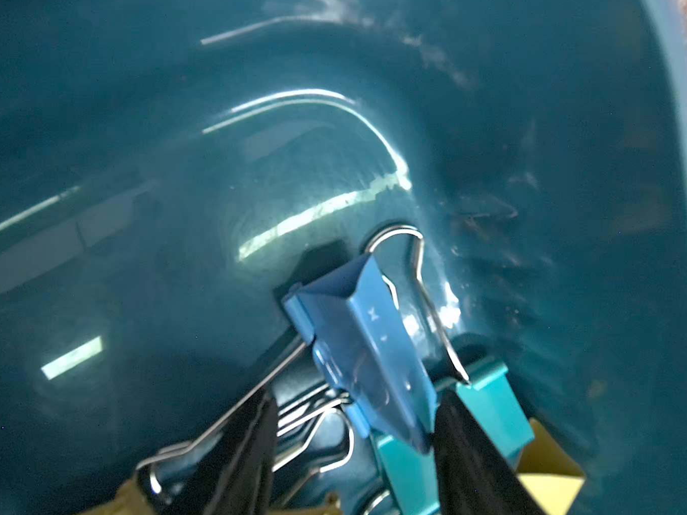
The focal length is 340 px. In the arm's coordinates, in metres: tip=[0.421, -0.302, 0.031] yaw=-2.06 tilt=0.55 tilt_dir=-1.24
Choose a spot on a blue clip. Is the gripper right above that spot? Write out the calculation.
Blue clip: pixel (343, 313)
Going straight down, the gripper lands at: (354, 407)
Gap right in the image ≈ -0.008 m
Gap up in the image ≈ 0.031 m
Image right, in the arm's axes = (cos(yaw), sin(yaw)) = (cos(-2.06), sin(-2.06)) = (-0.470, -0.883)
Image up, in the arm's axes = (-sin(yaw), cos(yaw)) = (0.883, -0.470)
Move = gap right × image right + gap up × image up = -0.008 × (-0.470, -0.883) + 0.031 × (0.883, -0.470) = (0.031, -0.008) m
Goal = tip + move = (0.421, -0.302) + (0.031, -0.008) = (0.452, -0.310) m
Length of the move = √(0.031² + (-0.008)²) = 0.032 m
Lined up (within 0.02 m)? 0.032 ≥ 0.02, so no
